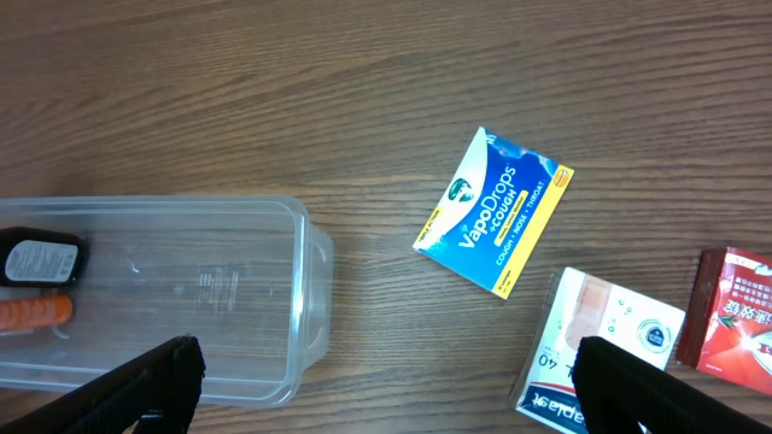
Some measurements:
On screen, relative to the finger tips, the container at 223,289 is higher.
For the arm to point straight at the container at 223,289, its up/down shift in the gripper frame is 0.140 metres down.
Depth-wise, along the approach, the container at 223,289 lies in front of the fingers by 0.225 metres.
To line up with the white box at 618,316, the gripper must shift right.
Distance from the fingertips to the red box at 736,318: 0.291 metres.
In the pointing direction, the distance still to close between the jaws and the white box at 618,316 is 0.140 metres.
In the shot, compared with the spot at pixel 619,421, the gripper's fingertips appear higher.
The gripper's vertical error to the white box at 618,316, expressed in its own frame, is 0.101 metres down.
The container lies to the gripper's left.
